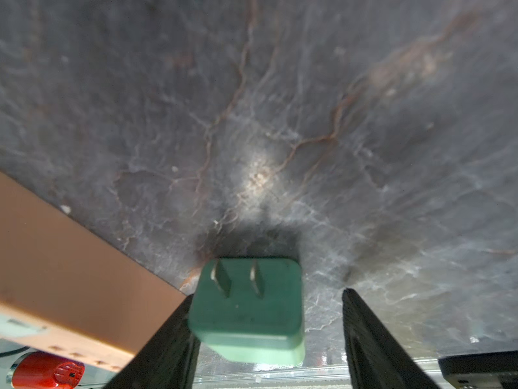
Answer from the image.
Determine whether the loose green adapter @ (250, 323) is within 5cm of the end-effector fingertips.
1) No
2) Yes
2)

